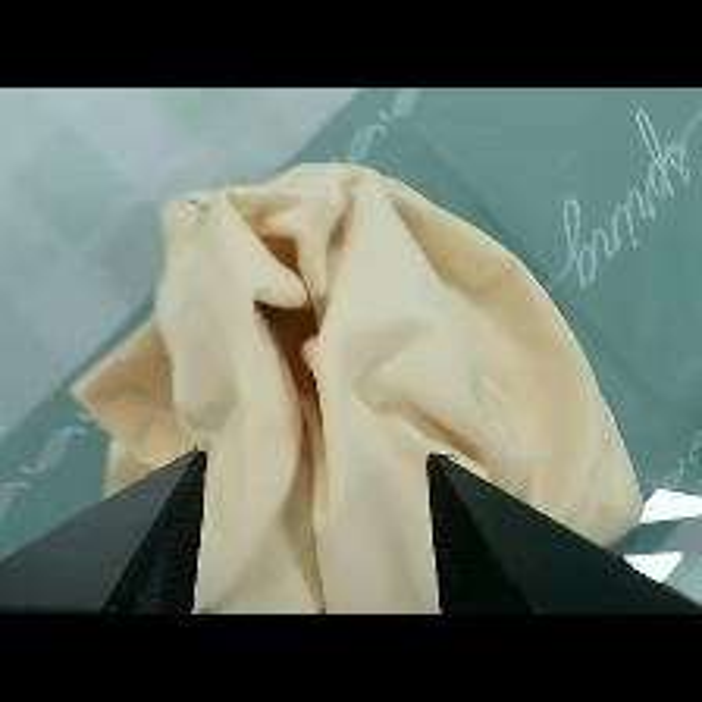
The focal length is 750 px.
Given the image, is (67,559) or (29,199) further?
(29,199)

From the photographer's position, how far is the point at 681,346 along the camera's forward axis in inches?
15.99

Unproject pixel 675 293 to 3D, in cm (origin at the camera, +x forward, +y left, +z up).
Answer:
(40.6, -18.8, 3.8)

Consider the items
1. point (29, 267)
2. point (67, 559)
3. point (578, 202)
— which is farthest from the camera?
point (578, 202)

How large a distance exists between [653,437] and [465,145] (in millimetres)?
183

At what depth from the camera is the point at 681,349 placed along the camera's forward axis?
406 millimetres

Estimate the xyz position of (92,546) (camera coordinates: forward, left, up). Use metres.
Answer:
(0.083, 0.026, -0.020)

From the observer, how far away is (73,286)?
13.43 inches

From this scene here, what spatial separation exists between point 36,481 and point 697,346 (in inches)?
13.54

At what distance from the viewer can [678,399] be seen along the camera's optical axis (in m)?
0.404

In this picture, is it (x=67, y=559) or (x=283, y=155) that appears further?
(x=283, y=155)

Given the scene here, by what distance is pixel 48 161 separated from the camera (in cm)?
33.9

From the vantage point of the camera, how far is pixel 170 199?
349mm

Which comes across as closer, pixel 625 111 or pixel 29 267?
pixel 29 267

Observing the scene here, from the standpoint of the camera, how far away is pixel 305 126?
0.364 metres

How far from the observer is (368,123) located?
1.217ft

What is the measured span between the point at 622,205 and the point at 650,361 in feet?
0.279

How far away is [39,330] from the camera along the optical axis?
0.338m

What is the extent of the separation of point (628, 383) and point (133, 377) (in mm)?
254

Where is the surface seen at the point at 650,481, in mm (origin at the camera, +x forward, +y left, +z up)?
(399, -171, -63)

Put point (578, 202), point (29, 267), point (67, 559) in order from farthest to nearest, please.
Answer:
point (578, 202), point (29, 267), point (67, 559)

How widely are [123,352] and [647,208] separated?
0.283m

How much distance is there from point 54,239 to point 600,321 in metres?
0.275
